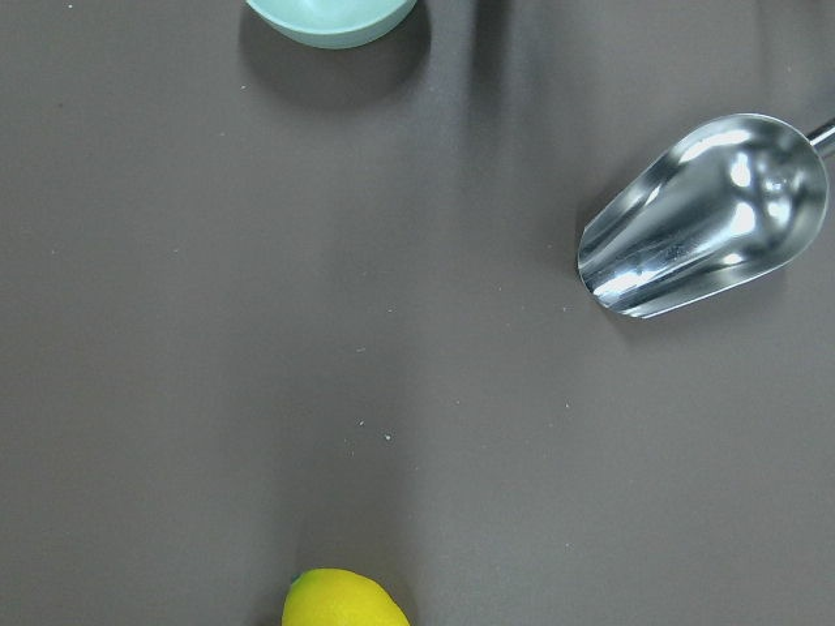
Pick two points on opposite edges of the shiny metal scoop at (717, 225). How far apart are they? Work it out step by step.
True span ≈ 9.5 cm
Endpoints: (684, 137), (739, 283)
Span in the image = sqrt((739 - 684)^2 + (283 - 137)^2) = 156 px
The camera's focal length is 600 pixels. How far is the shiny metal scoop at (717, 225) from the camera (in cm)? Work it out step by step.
Distance = focal length * true span / span in the image = 600 * 9.5 / 156 = 36.5 cm
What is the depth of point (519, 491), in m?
0.385
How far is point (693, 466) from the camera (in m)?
0.381
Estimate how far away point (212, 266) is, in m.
0.409
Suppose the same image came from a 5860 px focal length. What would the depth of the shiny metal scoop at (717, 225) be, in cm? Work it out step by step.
Distance = focal length * true span / span in the image = 5860 * 9.5 / 156 = 356.9 cm
